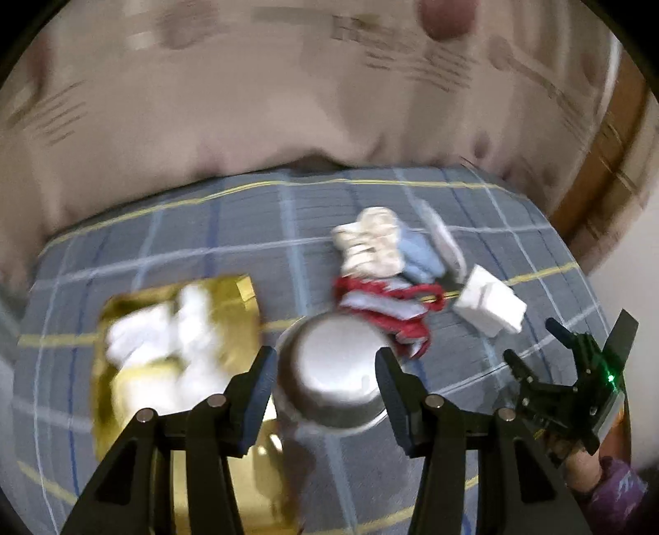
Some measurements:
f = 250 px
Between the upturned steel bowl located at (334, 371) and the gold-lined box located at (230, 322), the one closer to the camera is the upturned steel bowl.
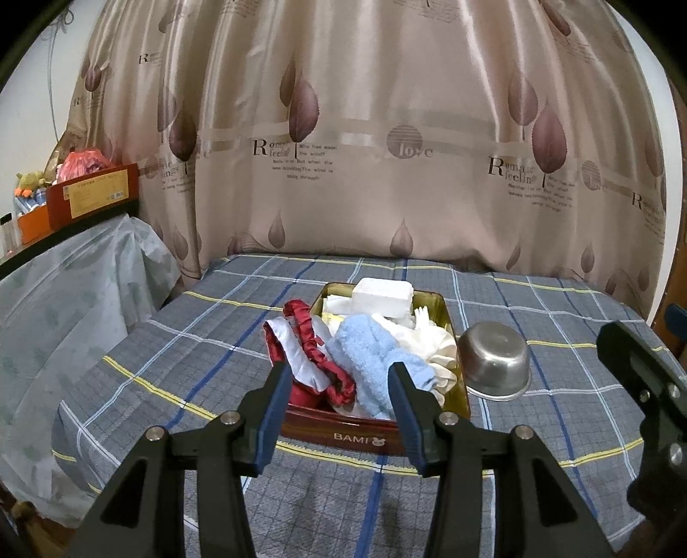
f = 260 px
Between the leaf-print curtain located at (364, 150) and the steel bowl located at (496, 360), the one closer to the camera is the steel bowl.
